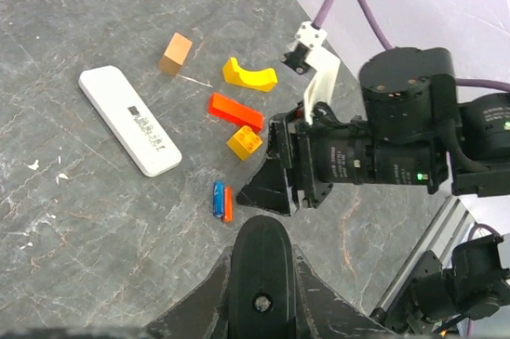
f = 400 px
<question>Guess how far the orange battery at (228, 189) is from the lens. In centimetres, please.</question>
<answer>About 46.8 centimetres.</answer>
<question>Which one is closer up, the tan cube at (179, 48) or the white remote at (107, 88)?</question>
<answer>The white remote.</answer>
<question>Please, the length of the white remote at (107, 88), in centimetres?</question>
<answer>About 13.3 centimetres.</answer>
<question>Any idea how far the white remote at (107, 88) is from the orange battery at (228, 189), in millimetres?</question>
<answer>About 167 millimetres.</answer>
